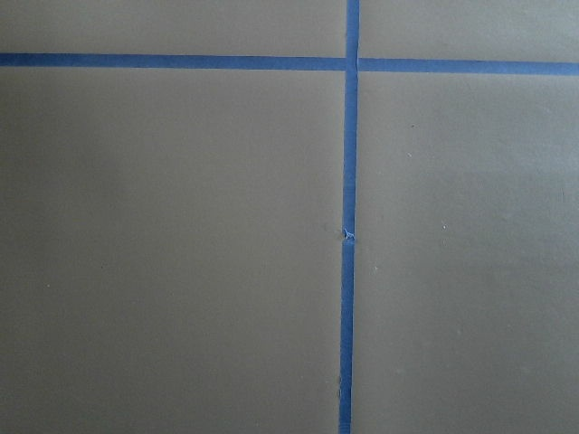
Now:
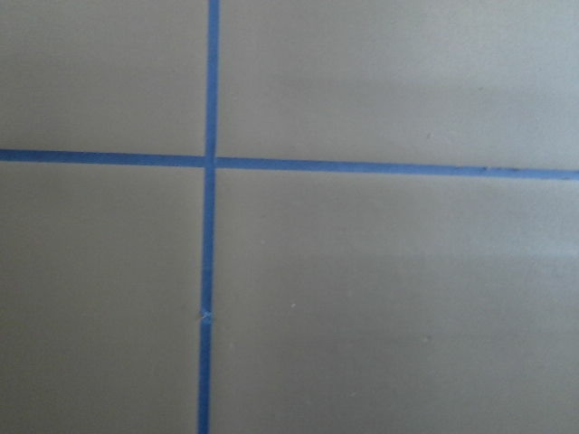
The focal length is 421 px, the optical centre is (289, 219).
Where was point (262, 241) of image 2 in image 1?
[410, 155]
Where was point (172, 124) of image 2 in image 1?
[310, 21]
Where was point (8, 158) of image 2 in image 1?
[138, 65]
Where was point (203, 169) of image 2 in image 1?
[344, 72]
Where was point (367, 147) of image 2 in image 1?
[534, 43]
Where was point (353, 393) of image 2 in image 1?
[508, 325]
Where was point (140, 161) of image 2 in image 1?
[276, 65]
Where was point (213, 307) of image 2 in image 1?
[357, 228]
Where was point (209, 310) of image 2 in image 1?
[352, 231]
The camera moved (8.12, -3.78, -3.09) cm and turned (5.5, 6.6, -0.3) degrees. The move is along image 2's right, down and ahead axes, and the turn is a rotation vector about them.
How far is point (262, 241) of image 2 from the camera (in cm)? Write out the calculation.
Same point in image 1: (410, 155)
Lens distortion: small
With the camera's turn undone = (410, 155) rotated by (-5.5, -6.6, 0.3) degrees = (358, 198)
Disparity in x = 358 - 262 = 96 px
Pixels from centre = 358 - 289 = 69 px
Depth = (focal length · move right - pixels from centre · move ahead) / disparity = (421 · 8.12 - 69 · (-3.09)) / 96 = (3418.52 - (-213.21)) / 96 = 3631.73 / 96 = 37.8 cm
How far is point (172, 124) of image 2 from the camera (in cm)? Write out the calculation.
Same point in image 1: (310, 21)
Lens distortion: small
With the camera's turn undone = (310, 21) rotated by (-5.5, -6.6, 0.3) degrees = (262, 68)
Disparity in x = 262 - 172 = 90 px
Pixels from centre = 262 - 289 = -27 px
Depth = (focal length · move right - pixels from centre · move ahead) / disparity = (421 · 8.12 - (-27) · (-3.09)) / 90 = (3418.52 - 83.43) / 90 = 3335.09 / 90 = 37.1 cm
